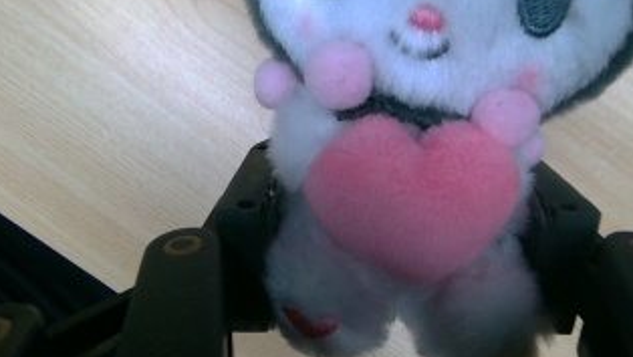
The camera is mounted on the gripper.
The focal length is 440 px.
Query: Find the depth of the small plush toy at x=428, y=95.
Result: 0.07 metres
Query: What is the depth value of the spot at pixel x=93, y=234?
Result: 0.22 metres
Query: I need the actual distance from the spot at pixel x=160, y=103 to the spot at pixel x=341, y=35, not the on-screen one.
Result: 0.15 metres
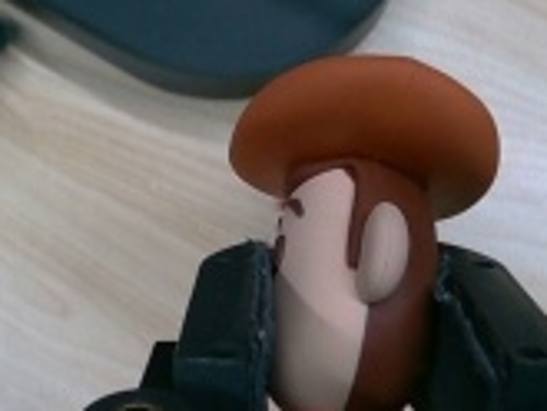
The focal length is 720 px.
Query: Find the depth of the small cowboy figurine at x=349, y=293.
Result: 0.09 metres
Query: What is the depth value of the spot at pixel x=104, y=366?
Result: 0.28 metres
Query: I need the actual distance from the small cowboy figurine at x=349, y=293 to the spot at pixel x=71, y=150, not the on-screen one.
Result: 0.22 metres
